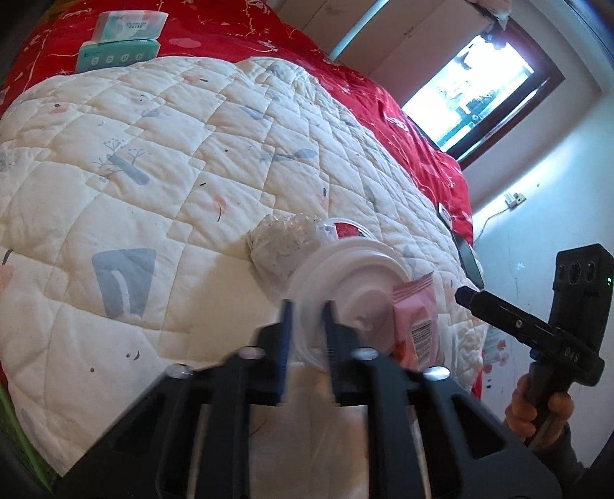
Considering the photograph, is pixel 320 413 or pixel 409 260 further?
pixel 409 260

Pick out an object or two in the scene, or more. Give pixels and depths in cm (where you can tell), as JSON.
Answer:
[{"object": "clear plastic cup", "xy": [307, 326]}, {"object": "window", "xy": [472, 88]}, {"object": "white lid", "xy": [357, 276], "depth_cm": 12.5}]

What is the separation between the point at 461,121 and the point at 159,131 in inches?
100.22

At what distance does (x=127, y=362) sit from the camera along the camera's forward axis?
0.257 feet

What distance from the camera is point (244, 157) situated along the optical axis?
0.227 meters

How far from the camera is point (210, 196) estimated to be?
0.580 feet

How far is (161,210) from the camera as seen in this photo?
0.142 meters

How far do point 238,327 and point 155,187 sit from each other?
0.391 feet

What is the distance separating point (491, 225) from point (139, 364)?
1849mm

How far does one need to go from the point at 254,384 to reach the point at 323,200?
0.727 ft

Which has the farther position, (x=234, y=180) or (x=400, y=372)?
(x=234, y=180)

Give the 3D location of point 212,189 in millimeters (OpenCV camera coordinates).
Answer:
(-80, -49, 183)

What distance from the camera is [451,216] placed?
597mm

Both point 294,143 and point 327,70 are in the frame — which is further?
point 327,70

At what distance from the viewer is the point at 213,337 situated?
118 mm

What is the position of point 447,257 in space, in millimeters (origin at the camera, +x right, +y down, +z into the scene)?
(240, 17, 363)

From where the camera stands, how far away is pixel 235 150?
22.5 cm

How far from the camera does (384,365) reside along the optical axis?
0.070 metres
